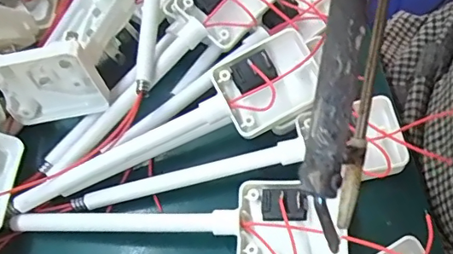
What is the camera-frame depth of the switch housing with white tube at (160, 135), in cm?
22.4
